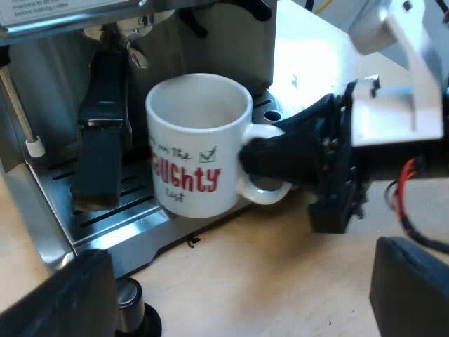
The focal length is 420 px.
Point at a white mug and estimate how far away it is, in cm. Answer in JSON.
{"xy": [198, 144], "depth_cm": 30.1}
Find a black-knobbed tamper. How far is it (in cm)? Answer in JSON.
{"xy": [130, 312], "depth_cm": 29.6}
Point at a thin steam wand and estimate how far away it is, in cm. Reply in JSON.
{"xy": [19, 105], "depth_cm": 33.2}
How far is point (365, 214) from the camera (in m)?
0.462
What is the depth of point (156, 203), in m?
0.370
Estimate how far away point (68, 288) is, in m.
0.091
